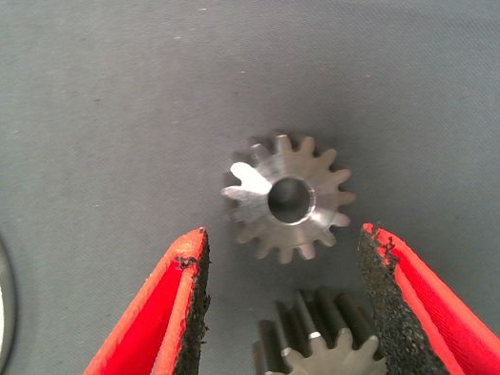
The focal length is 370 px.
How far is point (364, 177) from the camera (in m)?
0.145
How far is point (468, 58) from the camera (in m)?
0.144
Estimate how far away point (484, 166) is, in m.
0.148
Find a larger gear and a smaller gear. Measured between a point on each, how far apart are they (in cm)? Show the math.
Larger gear: pixel (281, 169), depth ≈ 11.7 cm
Smaller gear: pixel (323, 336), depth ≈ 12.8 cm
Offset in the image plane ≈ 6.2 cm
Depth offset = 12.8 − 11.7 = 1.1 cm
Distance = √(offset in the image plane² + depth offset²) = √(6.2² + 1.1²) = 6.3 cm
